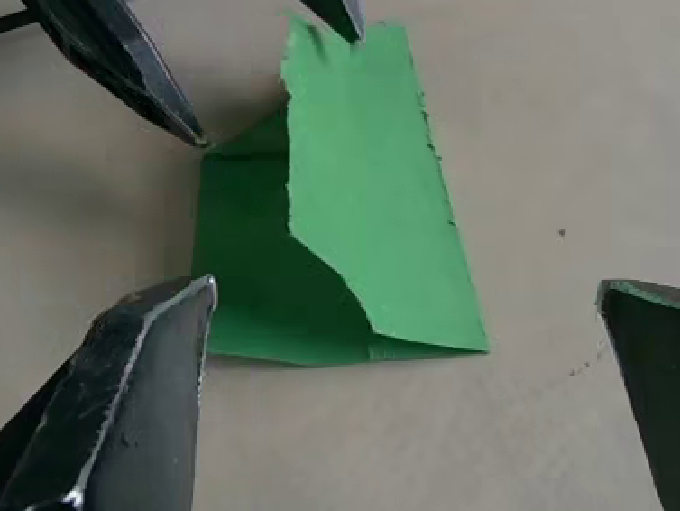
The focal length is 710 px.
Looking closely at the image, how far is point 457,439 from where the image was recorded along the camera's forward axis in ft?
0.544

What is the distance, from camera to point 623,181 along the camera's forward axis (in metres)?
0.209

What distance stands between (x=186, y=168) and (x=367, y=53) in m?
0.072

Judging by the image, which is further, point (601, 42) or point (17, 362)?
point (601, 42)

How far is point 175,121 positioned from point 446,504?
0.370ft

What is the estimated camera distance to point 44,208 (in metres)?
0.216

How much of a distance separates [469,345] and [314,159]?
0.061 metres

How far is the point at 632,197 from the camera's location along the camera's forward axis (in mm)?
205

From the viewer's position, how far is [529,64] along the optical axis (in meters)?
0.245

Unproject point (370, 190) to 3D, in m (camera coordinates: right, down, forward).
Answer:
(0.009, -0.018, 0.200)

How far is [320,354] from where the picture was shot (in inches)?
6.99

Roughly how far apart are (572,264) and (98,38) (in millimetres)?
141

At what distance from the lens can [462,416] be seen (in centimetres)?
17.0

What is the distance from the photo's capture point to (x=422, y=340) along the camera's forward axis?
0.574 feet

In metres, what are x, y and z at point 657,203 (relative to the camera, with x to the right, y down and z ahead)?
(0.092, -0.015, 0.201)

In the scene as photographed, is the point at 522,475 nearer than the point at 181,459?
No

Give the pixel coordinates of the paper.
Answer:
(340,221)

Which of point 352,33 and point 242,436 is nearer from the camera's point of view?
point 242,436
